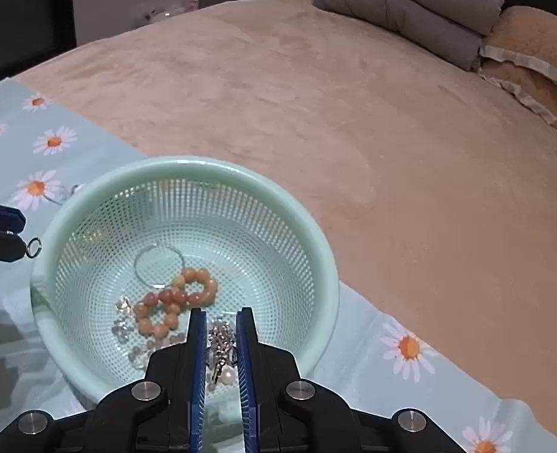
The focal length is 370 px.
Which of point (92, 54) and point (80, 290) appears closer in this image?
point (80, 290)

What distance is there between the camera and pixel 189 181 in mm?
301

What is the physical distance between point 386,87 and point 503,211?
0.347m

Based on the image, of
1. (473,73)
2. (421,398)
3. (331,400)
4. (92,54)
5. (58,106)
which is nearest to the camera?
(331,400)

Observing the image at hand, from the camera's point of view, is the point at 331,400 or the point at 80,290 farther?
the point at 80,290

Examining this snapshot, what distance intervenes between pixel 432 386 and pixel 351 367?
0.273 feet

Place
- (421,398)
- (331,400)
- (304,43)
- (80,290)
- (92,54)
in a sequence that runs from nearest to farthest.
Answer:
1. (331,400)
2. (80,290)
3. (421,398)
4. (92,54)
5. (304,43)

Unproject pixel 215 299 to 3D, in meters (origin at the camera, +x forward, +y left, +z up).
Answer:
(0.303, 0.052, -0.062)

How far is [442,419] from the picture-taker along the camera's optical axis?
0.272 meters

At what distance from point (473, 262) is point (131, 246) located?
0.386m

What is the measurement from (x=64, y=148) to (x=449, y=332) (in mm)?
493

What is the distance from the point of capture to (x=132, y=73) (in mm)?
561

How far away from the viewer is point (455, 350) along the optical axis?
32.0 centimetres

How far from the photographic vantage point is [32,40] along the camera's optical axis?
126.1 cm

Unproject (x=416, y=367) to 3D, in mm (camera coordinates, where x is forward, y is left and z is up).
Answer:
(301, -130, -126)

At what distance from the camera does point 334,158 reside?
0.477 meters

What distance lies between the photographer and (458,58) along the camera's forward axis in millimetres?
992

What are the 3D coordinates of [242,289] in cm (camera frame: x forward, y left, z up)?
(31.5, 3.1, -5.5)

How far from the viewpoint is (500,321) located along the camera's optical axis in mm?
353

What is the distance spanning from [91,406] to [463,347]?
340 millimetres

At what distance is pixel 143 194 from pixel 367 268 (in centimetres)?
22.6

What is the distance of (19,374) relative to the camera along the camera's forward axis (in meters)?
0.219
